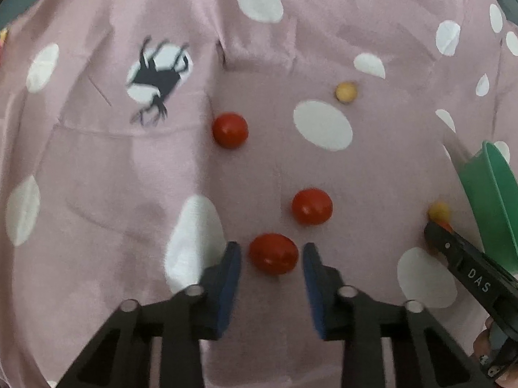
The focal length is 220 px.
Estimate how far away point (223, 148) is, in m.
0.174
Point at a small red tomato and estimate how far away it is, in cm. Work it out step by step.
Pixel: (273, 254)
Endpoints: (250, 243), (296, 263)
Size in pixels = √((296 - 250)² + (263 - 243)²) = 50 px
Physical size ≈ 3.1 cm
Distance from the camera = focal length × physical size / size in pixels = 220 × 3.1 / 50 = 13.6 cm
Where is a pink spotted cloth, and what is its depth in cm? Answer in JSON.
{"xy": [103, 208], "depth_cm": 12.6}
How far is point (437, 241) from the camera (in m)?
0.158
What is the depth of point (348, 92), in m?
0.239
